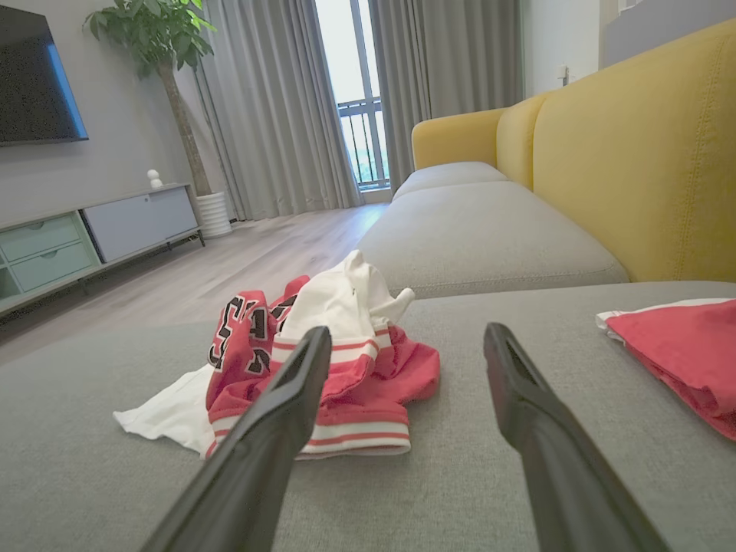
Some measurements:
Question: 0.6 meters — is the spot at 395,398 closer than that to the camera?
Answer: Yes

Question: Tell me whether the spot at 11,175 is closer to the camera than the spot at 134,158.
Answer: Yes

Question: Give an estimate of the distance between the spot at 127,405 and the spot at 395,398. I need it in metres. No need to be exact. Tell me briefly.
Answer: I get 0.3 meters.

